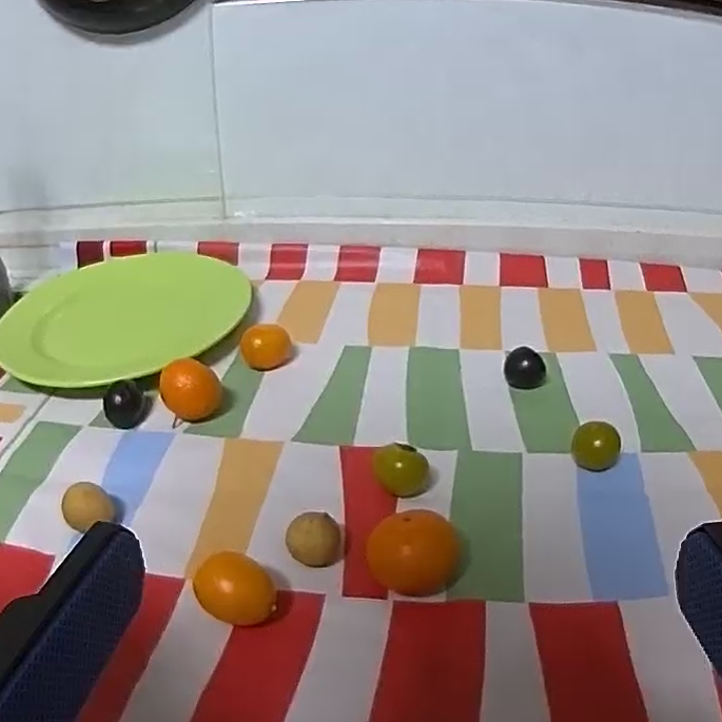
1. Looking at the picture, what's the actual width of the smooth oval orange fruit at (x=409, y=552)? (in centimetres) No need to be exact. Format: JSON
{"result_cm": 4}
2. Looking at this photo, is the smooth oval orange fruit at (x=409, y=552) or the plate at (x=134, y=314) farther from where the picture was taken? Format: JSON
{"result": "plate"}
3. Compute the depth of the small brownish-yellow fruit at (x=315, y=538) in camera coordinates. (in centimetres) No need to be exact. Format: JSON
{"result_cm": 28}
